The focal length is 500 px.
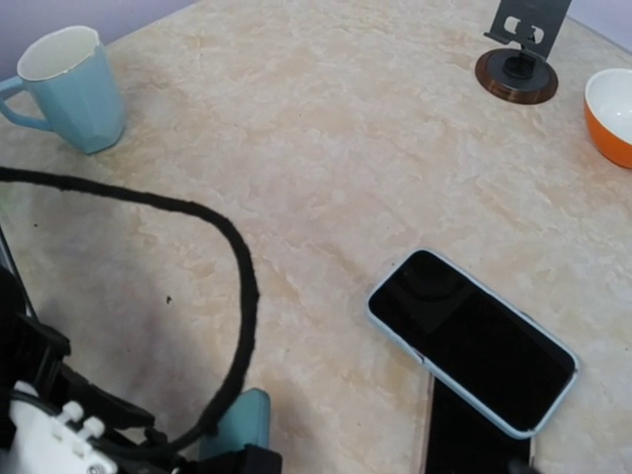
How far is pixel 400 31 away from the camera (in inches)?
22.99

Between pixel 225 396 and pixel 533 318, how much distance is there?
240mm

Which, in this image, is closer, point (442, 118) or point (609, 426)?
point (609, 426)

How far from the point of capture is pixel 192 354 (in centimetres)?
37.1

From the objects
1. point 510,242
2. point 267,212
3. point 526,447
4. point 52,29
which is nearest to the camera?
point 526,447

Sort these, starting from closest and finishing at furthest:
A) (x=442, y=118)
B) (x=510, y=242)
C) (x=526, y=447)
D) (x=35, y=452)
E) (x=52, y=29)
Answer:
(x=35, y=452)
(x=526, y=447)
(x=510, y=242)
(x=442, y=118)
(x=52, y=29)

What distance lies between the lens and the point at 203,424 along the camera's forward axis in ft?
1.09

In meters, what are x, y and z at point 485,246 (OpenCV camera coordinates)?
(0.145, 0.008, 0.408)

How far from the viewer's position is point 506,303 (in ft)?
1.16

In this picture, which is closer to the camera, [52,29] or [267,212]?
[267,212]

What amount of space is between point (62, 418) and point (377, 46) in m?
0.51

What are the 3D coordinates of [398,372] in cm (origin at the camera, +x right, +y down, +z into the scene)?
(6.3, 9.7, 35.3)

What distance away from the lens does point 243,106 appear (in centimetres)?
52.2

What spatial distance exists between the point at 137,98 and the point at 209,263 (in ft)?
0.81

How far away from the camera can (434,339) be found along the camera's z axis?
0.34 meters

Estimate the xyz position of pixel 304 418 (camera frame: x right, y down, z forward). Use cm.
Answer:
(-0.5, 12.6, 34.0)

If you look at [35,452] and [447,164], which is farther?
[447,164]

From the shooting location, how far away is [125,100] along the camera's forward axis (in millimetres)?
544

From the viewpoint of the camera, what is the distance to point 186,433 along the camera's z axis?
0.33 meters

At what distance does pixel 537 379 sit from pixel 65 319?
368 millimetres

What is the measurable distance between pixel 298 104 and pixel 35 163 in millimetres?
291

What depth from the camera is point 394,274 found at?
1.226 feet

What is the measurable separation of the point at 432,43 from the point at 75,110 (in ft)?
1.32
